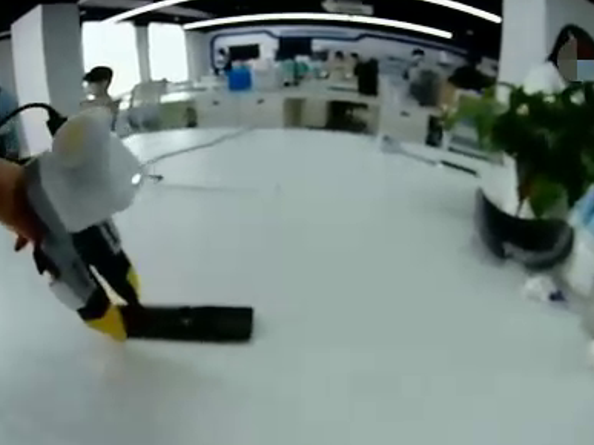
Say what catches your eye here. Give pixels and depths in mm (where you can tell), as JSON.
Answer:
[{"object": "potted plant", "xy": [547, 168]}, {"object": "remote", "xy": [189, 323], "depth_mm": 265}]

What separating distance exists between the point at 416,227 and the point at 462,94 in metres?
2.38

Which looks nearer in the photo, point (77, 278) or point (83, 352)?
point (77, 278)

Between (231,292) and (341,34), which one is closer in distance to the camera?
(231,292)

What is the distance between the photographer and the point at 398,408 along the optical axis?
210mm

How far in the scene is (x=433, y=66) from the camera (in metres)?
2.81

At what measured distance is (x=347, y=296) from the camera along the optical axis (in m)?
0.33

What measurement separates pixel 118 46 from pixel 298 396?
16.748ft

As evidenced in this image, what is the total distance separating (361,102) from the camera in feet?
8.66

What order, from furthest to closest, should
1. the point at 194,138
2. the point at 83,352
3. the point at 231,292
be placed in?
the point at 194,138
the point at 231,292
the point at 83,352

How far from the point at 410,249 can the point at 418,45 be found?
4.55 metres

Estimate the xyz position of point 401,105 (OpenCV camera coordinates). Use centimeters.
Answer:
(83.3, -99.1, 243.8)

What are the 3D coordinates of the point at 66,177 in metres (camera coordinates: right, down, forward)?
(-0.140, -0.038, 0.165)

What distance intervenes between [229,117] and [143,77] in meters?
2.77

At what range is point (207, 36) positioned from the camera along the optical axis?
15.098 feet

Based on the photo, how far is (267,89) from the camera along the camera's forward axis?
295.1 cm

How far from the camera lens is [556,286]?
1.154 ft

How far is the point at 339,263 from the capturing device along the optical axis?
15.11 inches
